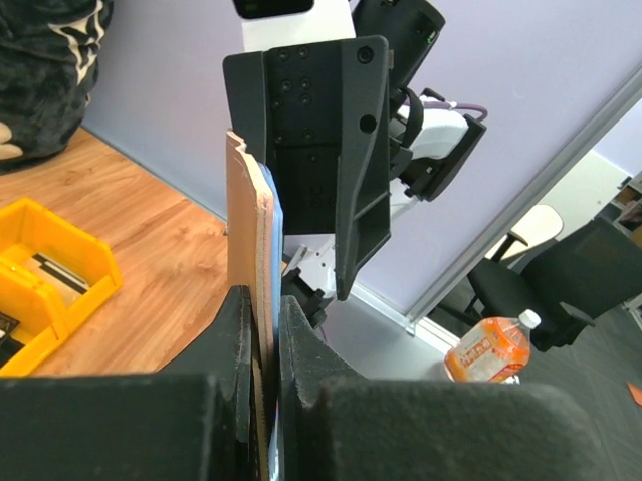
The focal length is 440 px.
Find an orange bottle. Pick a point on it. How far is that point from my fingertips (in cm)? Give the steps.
Where the fingertips would meet: at (268, 298), depth ≈ 14.9 cm
Orange bottle: at (489, 355), depth ≈ 79.9 cm
Forward = object depth - fingertip depth = 79.9 - 14.9 = 65.0 cm
Right of the fingertips ≈ 40.7 cm
Down from the fingertips ≈ 18.8 cm
Distance = √(forward² + right² + down²) = √(65.0² + 40.7² + 18.8²) = 79.0 cm
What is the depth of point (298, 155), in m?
0.230
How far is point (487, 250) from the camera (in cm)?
83.8
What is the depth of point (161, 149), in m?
0.996
